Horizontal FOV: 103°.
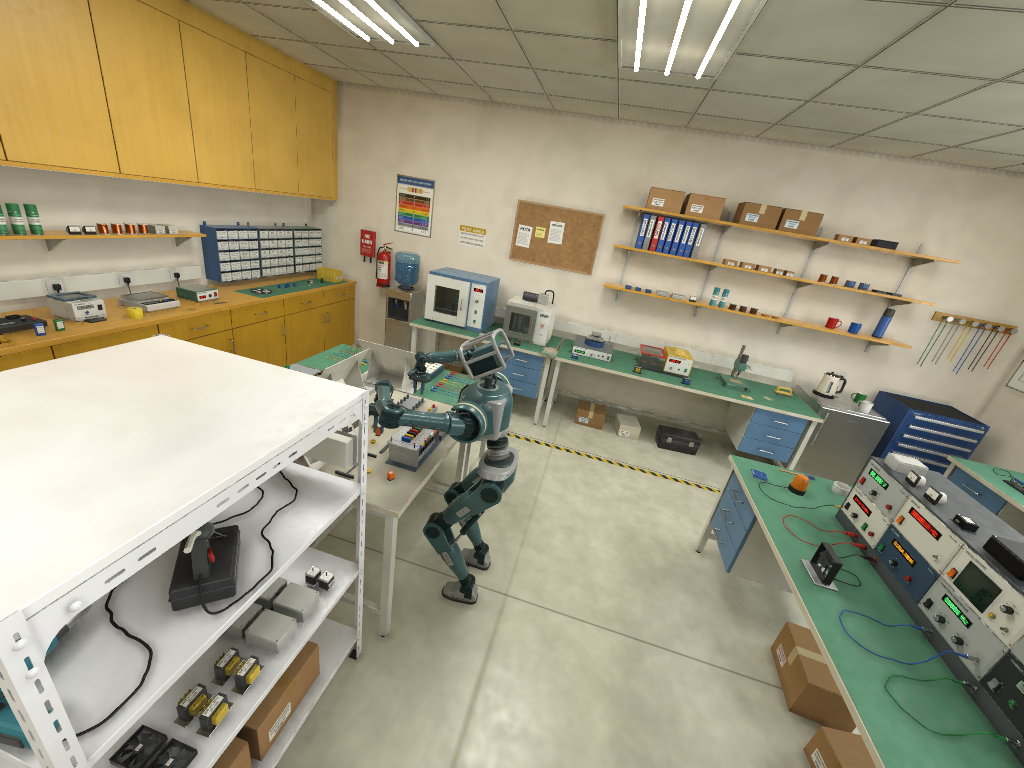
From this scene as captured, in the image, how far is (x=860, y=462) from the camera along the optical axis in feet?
12.151

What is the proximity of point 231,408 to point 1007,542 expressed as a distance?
8.283 feet

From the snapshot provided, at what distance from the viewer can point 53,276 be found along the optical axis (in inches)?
106.31

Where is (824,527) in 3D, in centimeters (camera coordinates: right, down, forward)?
(158.0, 72.6, 205.8)

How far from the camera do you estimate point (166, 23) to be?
267.1 cm

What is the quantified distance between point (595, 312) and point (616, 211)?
101.3 cm

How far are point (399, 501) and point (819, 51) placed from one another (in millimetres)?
2863

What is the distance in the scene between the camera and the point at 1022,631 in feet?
4.035

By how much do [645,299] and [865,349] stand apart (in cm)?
210.0

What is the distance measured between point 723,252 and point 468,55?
2768 millimetres

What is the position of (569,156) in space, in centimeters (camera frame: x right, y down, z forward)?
(55.8, -220.6, 394.7)

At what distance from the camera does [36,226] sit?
2.443m

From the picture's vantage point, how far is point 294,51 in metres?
3.465

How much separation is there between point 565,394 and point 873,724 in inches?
144.64

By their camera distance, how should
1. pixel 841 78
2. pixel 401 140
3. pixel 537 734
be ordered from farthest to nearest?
pixel 401 140 → pixel 841 78 → pixel 537 734

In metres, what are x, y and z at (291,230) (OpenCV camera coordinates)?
(-2.360, -1.643, 4.356)

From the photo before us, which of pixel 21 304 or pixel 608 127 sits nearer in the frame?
pixel 21 304

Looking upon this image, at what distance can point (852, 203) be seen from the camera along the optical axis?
3548mm

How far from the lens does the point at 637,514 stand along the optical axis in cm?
315.3

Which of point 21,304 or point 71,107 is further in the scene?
point 21,304

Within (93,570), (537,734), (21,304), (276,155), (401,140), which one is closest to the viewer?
(93,570)

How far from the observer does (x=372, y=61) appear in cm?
335.6
